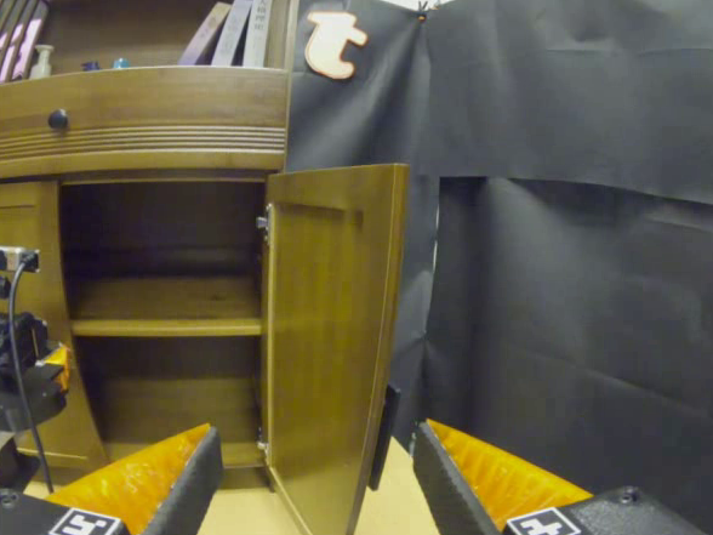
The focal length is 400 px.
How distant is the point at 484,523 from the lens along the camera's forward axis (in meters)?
0.076

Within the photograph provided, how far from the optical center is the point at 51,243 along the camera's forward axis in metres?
0.374

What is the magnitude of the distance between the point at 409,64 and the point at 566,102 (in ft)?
2.051

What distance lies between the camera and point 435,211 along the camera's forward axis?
128.3 cm

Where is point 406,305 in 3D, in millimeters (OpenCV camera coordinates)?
(174, 145, 1308)

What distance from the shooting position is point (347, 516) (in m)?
0.284

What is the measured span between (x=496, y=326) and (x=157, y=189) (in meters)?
0.926

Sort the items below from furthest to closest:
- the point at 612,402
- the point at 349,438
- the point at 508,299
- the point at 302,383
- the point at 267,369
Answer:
the point at 508,299 → the point at 612,402 → the point at 267,369 → the point at 302,383 → the point at 349,438

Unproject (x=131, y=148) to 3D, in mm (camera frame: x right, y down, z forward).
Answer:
(-263, -165, 384)

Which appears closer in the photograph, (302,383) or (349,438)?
(349,438)

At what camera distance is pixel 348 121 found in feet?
3.632

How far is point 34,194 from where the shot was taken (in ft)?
1.152

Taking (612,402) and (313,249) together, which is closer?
(313,249)

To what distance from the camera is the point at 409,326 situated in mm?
1325

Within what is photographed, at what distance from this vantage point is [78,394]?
0.423m

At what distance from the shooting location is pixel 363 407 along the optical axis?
0.248 meters

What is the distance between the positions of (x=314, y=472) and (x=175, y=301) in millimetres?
394

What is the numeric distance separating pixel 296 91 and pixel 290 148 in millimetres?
200

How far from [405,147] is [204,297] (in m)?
0.891

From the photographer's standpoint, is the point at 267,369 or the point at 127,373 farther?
the point at 127,373

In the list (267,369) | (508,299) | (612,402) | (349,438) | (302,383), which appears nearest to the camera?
(349,438)

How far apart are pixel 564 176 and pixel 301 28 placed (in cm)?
89.3

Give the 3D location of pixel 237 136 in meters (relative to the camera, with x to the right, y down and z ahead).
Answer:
(-0.141, -0.182, 0.429)
